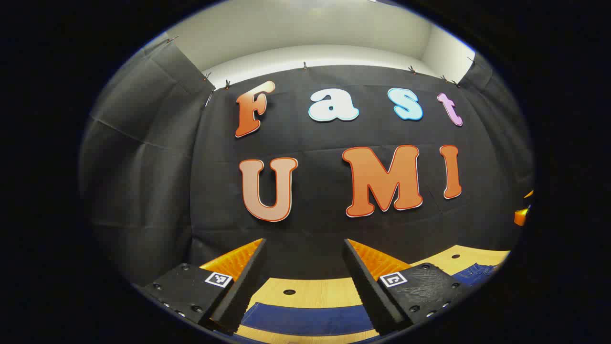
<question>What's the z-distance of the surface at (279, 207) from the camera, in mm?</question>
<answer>592 millimetres.</answer>
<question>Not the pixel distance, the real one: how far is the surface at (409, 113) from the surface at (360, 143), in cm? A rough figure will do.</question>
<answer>37 centimetres.</answer>
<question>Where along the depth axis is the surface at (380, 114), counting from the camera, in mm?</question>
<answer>608 millimetres.</answer>
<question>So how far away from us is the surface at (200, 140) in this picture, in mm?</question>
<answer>674 millimetres.</answer>
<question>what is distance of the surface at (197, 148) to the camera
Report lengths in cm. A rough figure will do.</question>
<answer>65 centimetres.</answer>
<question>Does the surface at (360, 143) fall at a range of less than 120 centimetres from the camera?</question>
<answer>Yep.</answer>
